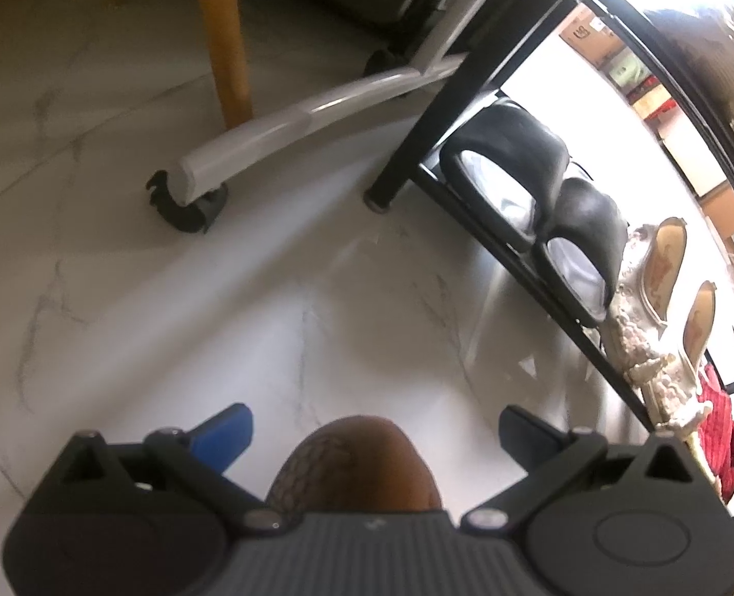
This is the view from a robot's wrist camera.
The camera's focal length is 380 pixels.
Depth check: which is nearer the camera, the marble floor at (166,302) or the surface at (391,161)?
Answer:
the marble floor at (166,302)
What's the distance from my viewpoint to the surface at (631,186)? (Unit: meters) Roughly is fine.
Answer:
0.98 meters
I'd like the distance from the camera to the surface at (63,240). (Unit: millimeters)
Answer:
237 millimeters
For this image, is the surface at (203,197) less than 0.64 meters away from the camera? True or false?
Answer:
true
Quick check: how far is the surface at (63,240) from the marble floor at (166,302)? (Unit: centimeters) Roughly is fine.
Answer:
11 centimeters
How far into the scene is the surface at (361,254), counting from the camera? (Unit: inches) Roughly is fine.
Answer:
14 inches
